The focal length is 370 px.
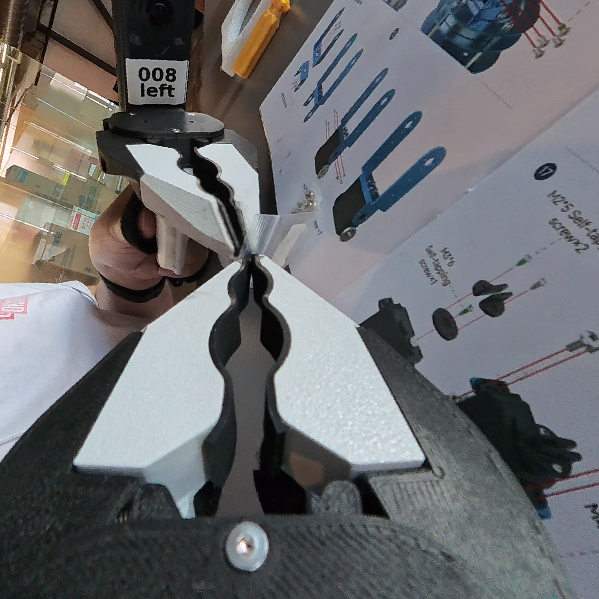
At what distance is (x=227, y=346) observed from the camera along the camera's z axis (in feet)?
0.35

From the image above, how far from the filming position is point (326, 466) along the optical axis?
6.8 centimetres

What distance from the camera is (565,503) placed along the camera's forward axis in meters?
0.09

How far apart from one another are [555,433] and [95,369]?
0.11 meters

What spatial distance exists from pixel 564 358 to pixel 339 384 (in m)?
0.06

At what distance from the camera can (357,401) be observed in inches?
3.09

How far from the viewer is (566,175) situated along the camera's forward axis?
0.352 feet

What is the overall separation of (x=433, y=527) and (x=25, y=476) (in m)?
0.07

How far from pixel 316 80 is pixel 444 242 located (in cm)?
16.4

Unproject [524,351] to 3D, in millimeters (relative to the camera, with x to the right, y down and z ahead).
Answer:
(56, 13, 103)

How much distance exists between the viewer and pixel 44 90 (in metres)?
3.40

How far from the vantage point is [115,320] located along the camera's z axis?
30.6 centimetres

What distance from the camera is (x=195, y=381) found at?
78 mm

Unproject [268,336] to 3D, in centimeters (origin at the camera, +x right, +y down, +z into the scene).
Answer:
(-1.0, 1.1, 10.7)

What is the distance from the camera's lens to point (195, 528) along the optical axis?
5.1cm

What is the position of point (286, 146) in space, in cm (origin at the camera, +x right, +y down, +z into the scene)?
(-1.1, -9.9, 23.5)
